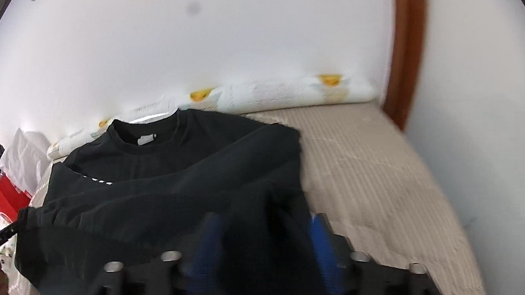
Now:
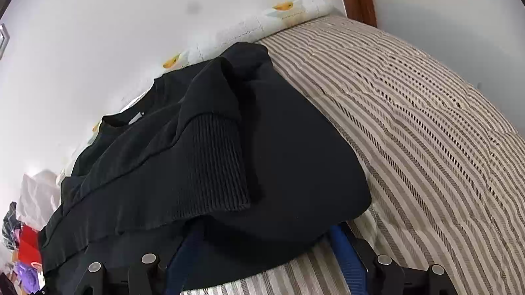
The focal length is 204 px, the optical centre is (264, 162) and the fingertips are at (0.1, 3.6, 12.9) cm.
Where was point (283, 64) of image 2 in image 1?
[311, 159]
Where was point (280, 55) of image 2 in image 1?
[311, 144]
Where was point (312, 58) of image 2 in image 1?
[338, 164]
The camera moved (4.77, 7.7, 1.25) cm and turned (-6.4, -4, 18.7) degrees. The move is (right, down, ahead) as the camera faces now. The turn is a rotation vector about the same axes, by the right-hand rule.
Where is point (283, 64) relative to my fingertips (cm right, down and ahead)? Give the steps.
In image 1: (311, 159)
Lens distortion: too large to triangulate
Depth ≈ 25.2 cm
Right of the camera ≈ 2.6 cm
Down from the camera ≈ -13.2 cm
From the fingertips = (right, down, depth) - fingertips = (2.6, -13.2, 25.2) - (0.1, 3.6, 12.9) = (2.5, -16.8, 12.3) cm
If I closed now, would that point be between the fingertips? no
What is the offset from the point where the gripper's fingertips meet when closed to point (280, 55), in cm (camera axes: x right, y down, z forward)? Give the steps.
In image 1: (311, 144)
Lens distortion: too large to triangulate
Depth ≈ 27.2 cm
Right of the camera ≈ 2.4 cm
Down from the camera ≈ -15.9 cm
From the fingertips = (right, down, depth) - fingertips = (2.4, -15.9, 27.2) - (0.1, 3.6, 12.9) = (2.3, -19.5, 14.3) cm
If I closed now, would that point be between the fingertips? no
